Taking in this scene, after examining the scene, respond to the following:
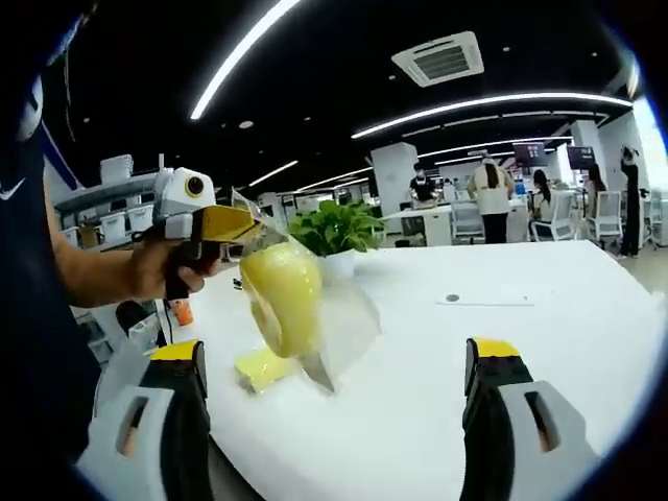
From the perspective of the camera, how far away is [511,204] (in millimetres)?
2149

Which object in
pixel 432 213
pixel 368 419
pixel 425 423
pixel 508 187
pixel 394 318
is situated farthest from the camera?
pixel 432 213

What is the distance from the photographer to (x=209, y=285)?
48.27 inches

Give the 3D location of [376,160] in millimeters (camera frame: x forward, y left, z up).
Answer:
(5428, -1074, 2282)

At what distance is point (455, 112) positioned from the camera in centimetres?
338.1

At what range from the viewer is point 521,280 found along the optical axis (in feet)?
1.560

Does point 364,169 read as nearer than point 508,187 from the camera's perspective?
No

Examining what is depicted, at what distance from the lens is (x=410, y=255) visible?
1021 millimetres

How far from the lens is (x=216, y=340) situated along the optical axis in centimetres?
53.5

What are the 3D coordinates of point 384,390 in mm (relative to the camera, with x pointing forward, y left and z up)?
(291, -79, -232)

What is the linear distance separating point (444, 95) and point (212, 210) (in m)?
3.888

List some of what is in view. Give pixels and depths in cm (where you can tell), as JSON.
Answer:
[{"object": "potted plant", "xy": [334, 232], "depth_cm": 74.6}, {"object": "ceiling vent", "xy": [444, 57]}]

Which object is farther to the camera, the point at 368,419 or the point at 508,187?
the point at 508,187

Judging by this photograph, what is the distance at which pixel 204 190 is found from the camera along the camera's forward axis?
22.9 centimetres

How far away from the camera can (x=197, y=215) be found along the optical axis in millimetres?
158

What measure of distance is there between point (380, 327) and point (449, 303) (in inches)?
7.76

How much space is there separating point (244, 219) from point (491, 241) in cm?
291.3

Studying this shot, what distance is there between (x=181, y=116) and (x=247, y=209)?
3.286 metres
